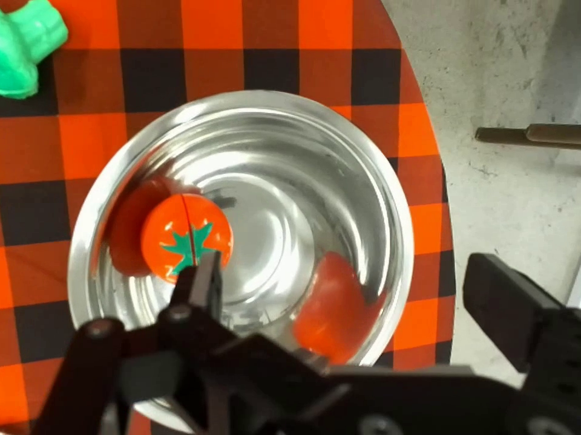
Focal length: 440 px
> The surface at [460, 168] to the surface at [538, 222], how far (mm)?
They're about 334 mm apart.
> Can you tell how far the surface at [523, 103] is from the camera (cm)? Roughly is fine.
130 cm.
